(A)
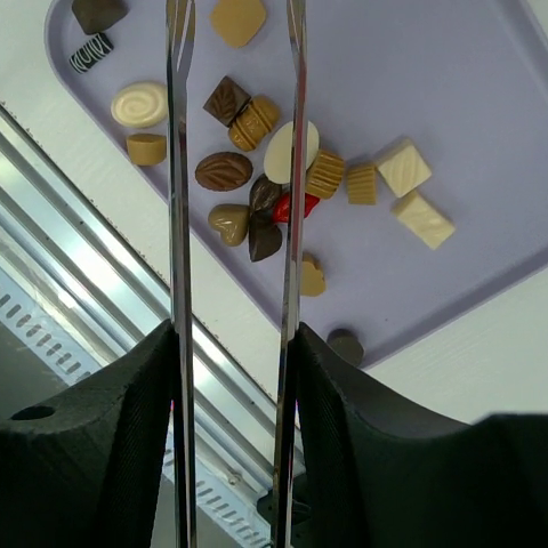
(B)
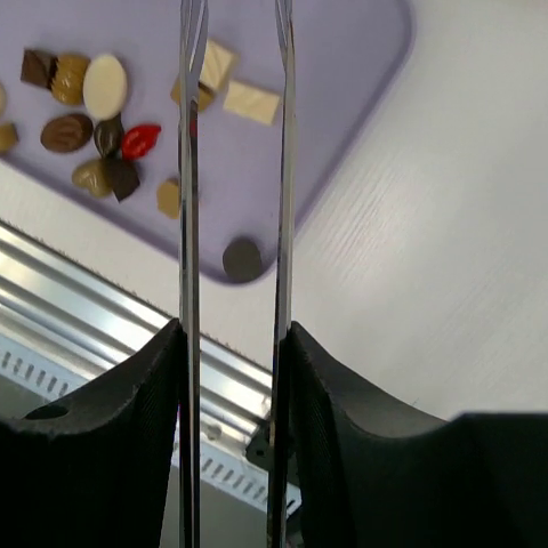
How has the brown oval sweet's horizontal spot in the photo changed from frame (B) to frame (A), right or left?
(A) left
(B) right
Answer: B
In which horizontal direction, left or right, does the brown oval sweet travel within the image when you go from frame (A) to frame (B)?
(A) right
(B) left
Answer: B
